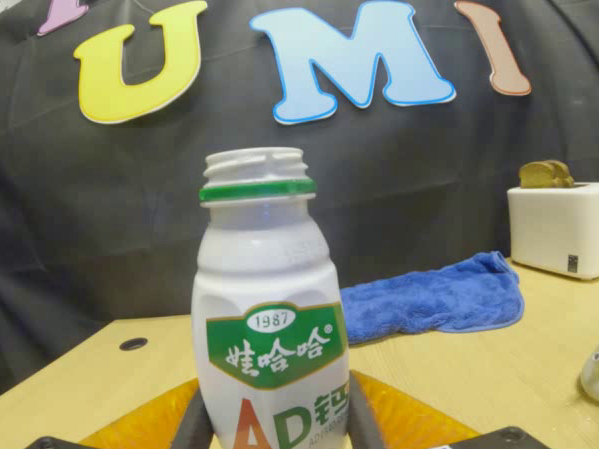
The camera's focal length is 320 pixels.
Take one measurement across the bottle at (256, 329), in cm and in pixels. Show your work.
Physical size ≈ 5.0 cm
Edge pixels: (193, 338), (343, 318)
Apparent size = sqrt((343 - 193)^2 + (338 - 318)^2) = 151 px
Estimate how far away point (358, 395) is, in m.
0.11
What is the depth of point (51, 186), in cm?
65.2
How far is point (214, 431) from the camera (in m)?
0.11
